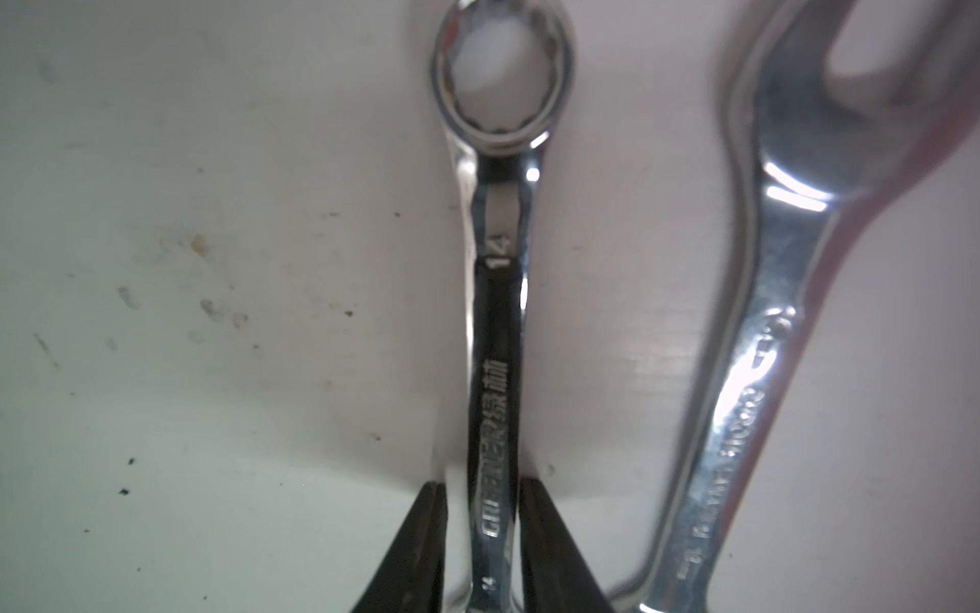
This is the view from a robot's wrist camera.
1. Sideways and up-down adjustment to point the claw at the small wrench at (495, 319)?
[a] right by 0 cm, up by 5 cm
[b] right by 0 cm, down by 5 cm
a
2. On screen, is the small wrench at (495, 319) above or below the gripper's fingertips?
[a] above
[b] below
a
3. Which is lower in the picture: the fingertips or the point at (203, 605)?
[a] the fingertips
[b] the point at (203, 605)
b
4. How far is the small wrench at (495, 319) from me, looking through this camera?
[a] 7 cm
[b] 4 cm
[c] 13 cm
a
